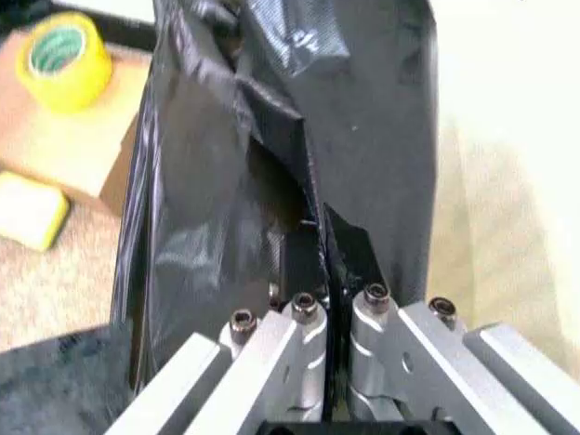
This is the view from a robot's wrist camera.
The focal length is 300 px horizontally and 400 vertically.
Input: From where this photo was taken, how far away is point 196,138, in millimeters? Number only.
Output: 167
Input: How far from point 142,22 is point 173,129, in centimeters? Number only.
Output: 47.7
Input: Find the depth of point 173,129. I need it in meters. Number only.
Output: 0.169
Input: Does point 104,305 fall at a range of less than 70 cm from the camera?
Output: yes
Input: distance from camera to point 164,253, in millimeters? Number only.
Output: 149
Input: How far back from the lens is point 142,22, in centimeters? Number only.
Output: 53.7
